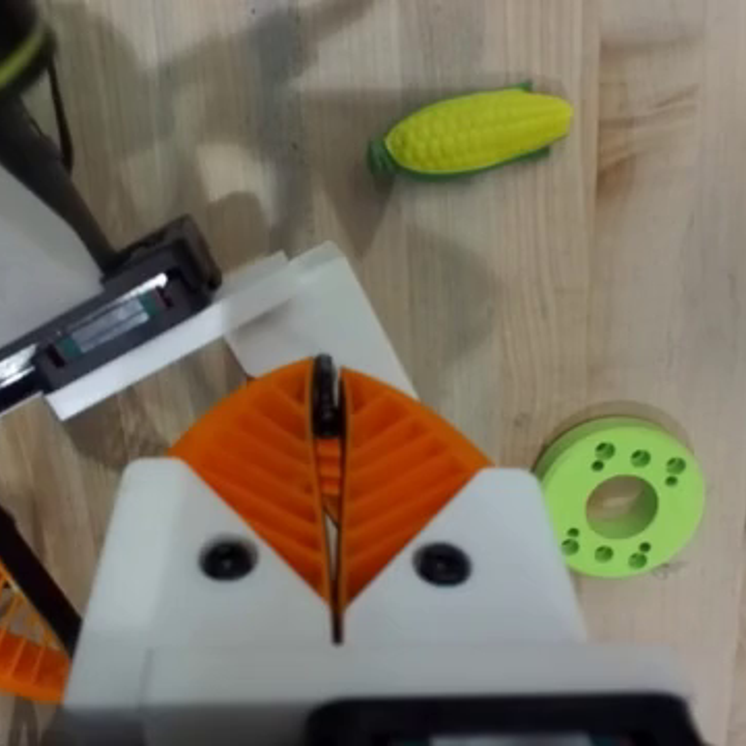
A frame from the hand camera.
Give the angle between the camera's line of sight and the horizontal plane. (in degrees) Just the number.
71
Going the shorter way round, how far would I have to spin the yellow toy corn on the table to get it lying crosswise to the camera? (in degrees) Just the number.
13
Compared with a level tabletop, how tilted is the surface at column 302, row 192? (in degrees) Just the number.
0
